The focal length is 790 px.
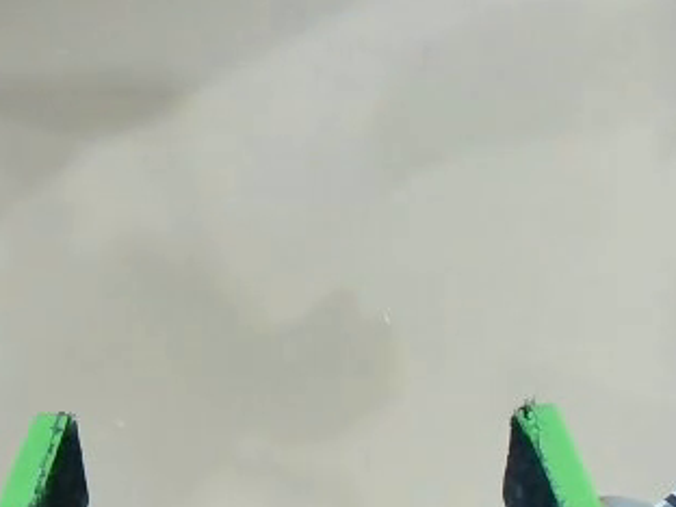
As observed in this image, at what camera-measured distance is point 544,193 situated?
0.842 ft

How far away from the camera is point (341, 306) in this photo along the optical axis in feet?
0.83

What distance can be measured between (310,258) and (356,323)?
0.03 m

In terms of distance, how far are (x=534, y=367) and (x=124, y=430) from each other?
0.470 ft

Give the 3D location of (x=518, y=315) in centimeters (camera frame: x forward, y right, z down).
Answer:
(26.6, 6.3, 2.2)

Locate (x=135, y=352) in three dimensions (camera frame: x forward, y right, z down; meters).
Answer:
(0.243, -0.064, 0.032)

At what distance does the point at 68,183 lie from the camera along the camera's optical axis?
0.743 ft

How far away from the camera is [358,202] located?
245 mm

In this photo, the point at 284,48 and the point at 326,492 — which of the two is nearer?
the point at 284,48

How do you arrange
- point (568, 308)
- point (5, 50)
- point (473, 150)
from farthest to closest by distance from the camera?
point (568, 308) → point (473, 150) → point (5, 50)

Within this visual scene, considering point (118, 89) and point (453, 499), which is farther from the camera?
point (453, 499)

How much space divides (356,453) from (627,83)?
0.519 feet

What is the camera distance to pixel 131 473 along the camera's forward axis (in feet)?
0.83

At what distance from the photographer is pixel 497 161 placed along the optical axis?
0.25 m

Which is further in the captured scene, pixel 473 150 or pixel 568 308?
pixel 568 308

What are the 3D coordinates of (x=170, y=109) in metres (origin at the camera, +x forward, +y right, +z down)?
(0.227, -0.050, -0.043)

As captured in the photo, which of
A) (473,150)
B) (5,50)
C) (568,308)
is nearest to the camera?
(5,50)

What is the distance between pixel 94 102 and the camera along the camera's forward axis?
0.22m

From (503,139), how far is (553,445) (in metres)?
0.15

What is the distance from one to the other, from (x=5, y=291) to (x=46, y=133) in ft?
0.17

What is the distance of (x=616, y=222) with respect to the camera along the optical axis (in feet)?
0.87

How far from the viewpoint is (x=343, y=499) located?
0.886 feet

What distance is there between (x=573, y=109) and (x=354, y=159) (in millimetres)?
77
